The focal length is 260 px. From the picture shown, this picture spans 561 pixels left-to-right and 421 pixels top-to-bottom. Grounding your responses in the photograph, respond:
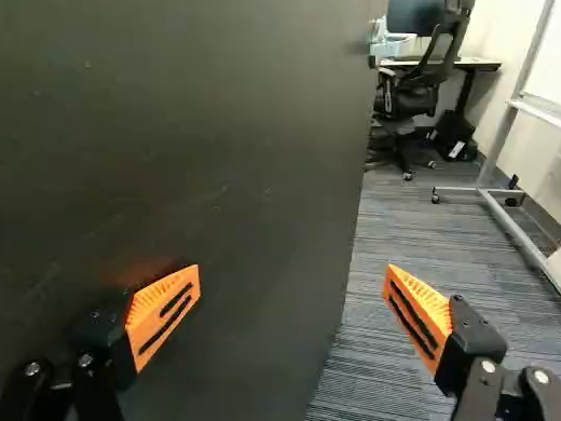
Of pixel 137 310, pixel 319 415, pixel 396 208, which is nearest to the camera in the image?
pixel 137 310

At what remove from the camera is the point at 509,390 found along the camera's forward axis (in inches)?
3.83

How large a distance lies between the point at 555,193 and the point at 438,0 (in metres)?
1.689

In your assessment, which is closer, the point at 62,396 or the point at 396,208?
the point at 62,396

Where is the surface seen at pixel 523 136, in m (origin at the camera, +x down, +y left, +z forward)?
(-0.503, -1.655, 1.733)

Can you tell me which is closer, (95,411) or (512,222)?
(95,411)

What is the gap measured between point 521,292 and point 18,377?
5.379 ft

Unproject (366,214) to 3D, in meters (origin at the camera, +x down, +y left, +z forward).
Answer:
(0.027, -0.572, 1.722)

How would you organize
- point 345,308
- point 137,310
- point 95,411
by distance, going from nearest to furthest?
point 95,411
point 137,310
point 345,308

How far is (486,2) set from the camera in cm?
219.2

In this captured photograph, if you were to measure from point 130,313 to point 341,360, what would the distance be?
1.024m

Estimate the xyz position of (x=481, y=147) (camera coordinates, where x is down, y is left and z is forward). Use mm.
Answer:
(-550, -1756, 2242)

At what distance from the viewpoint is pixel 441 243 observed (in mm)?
1450

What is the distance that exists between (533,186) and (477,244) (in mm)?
643

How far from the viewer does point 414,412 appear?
806mm

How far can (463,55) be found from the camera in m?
2.430

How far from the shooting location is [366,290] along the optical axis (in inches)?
47.69

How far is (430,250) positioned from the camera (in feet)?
4.608

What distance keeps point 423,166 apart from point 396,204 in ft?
2.452

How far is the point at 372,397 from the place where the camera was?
0.850 metres

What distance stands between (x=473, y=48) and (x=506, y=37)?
16.48 inches

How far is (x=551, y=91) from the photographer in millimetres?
1156

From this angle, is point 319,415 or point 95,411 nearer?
point 95,411
